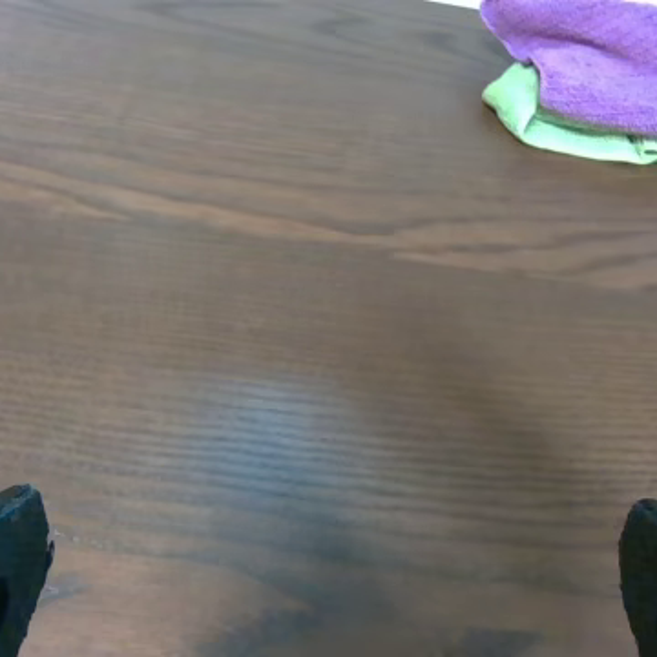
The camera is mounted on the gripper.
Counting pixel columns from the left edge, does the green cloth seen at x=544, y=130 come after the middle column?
Yes.
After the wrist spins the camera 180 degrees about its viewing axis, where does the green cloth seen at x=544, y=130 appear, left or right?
Left.
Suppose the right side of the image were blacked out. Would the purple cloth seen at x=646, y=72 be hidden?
Yes.
